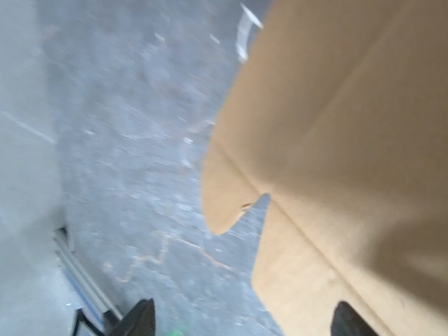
Distance between end-effector fingertips and the cardboard at x=445, y=137?
=> 94 millimetres.
